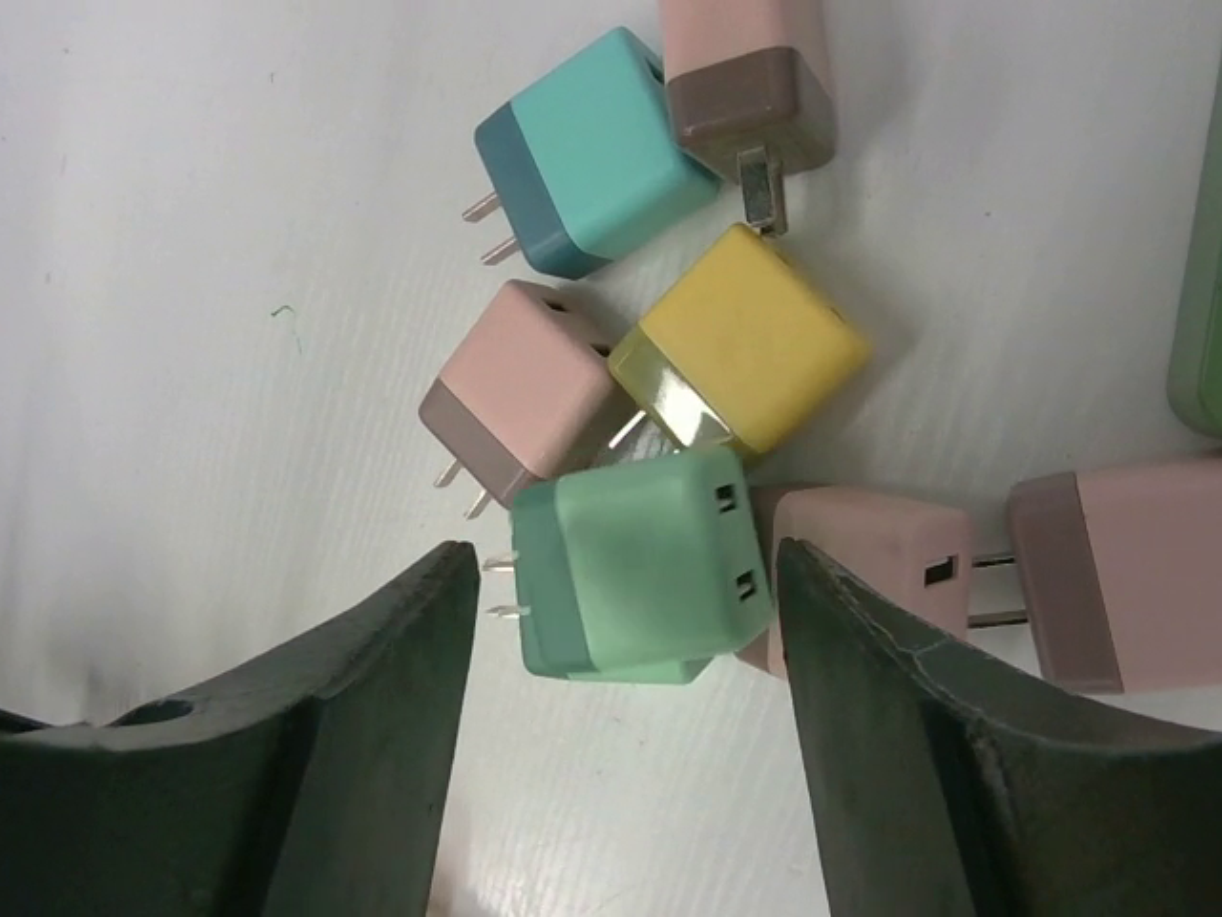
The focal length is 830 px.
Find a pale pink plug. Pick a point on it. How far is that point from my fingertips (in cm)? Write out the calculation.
Where the fingertips would meet: at (622, 554), depth: about 15.0 cm
Pale pink plug: at (1167, 577), depth: about 14.5 cm
Forward = object depth - fingertip depth = 14.5 - 15.0 = -0.5 cm
Right of the fingertips: about 9.7 cm
Down from the fingertips: about 0.4 cm
Total distance = sqrt(forward^2 + right^2 + down^2) = sqrt((-0.5)^2 + 9.7^2 + 0.4^2) = 9.7 cm
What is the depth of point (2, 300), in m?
0.332
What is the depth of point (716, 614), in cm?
16.1
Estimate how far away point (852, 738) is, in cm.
9.8
